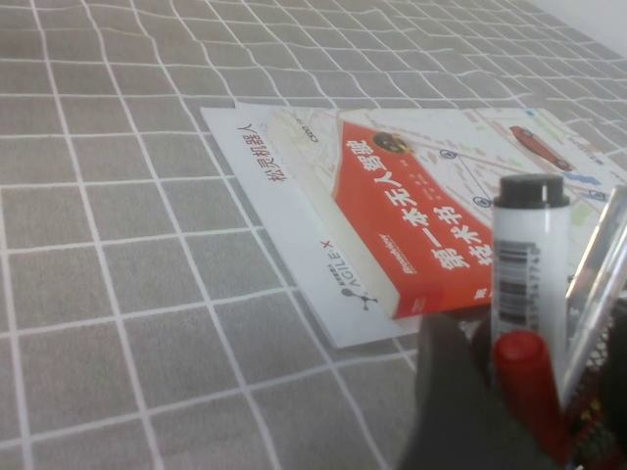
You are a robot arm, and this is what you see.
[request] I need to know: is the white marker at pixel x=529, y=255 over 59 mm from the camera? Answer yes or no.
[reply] yes
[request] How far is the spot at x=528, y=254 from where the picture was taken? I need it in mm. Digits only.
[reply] 124
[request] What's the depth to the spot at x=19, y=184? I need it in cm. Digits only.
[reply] 30.4
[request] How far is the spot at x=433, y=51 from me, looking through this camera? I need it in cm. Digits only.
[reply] 61.0
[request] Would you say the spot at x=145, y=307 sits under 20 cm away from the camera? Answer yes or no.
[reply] no
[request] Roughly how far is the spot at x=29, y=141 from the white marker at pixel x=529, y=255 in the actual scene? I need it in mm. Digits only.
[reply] 297
